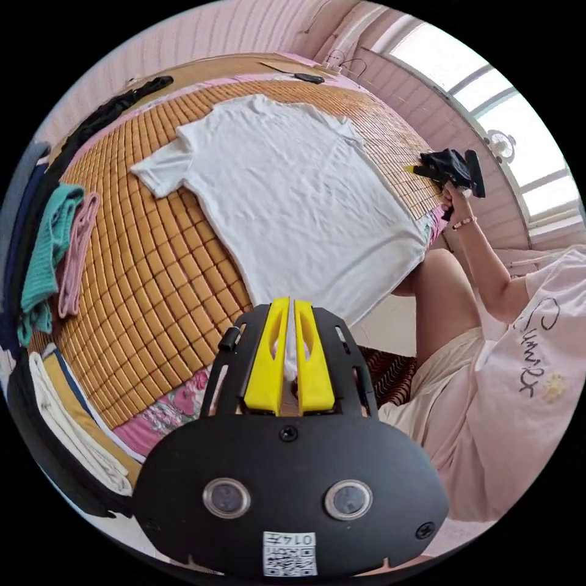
how far away is the spot at (162, 337) from the camera in this shot
Measure in cm. Return JSON.

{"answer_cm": 23.4}

The spot at (166, 389) is how far from the camera? Measure in cm. Return JSON.

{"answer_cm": 22.6}

Report the depth value at the spot at (170, 323). Measure in cm. Return JSON.

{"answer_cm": 24.0}

the depth at the spot at (315, 297)? Measure in cm. Return JSON.

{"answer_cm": 31.4}

For this image, determine the depth of the spot at (156, 359). Measure in cm. Return JSON.

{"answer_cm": 22.7}

Do you think the spot at (428, 318) or the spot at (190, 367) is closer to the camera? Return JSON.

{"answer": "spot at (190, 367)"}

